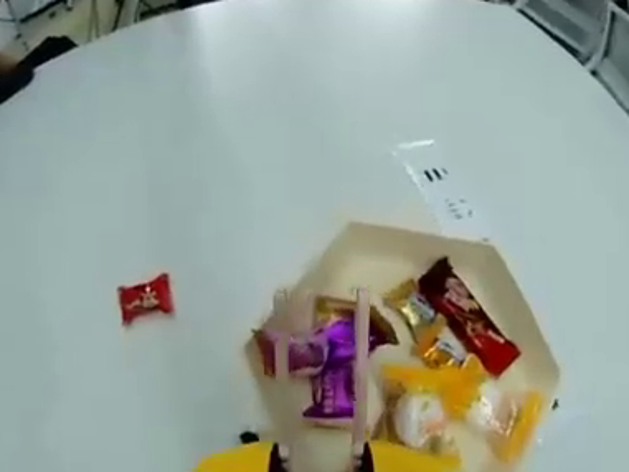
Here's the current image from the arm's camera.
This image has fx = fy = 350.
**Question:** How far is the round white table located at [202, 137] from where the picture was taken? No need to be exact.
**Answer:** From where the picture was taken, the round white table located at [202, 137] is about 13 in away.

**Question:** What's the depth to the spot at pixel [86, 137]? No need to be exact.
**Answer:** The spot at pixel [86, 137] has a depth from the camera of 13 in.

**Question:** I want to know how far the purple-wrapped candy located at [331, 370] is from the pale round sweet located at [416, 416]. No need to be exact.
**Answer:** Straight-line distance, the purple-wrapped candy located at [331, 370] to the pale round sweet located at [416, 416]: 2 in.

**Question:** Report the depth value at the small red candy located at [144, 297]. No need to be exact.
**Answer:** By my estimate, the small red candy located at [144, 297] is 9 in from the camera.

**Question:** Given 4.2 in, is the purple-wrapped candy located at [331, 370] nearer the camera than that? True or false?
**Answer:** false

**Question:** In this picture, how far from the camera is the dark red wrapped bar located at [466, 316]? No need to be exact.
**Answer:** The depth of the dark red wrapped bar located at [466, 316] is 9 in.

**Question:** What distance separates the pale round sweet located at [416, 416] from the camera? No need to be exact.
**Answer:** The camera depth at the pale round sweet located at [416, 416] is 7 in.

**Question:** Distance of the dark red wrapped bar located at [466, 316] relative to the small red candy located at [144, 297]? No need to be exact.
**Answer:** As the crow flies, the small red candy located at [144, 297] to the dark red wrapped bar located at [466, 316] is 9 in.

